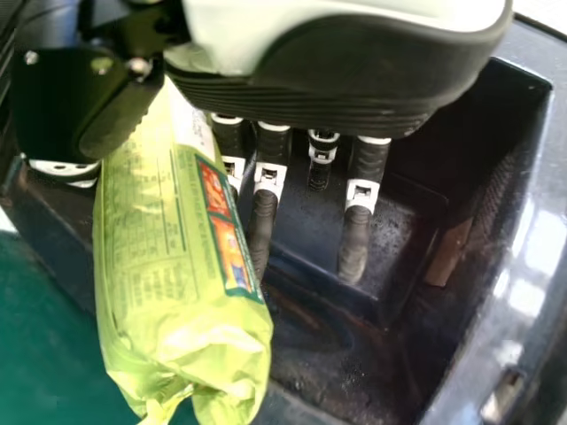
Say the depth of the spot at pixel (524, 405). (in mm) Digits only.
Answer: 70
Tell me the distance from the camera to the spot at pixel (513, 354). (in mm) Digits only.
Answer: 79
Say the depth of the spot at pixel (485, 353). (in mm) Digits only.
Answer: 82
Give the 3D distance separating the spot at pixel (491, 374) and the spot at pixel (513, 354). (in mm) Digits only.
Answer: 9
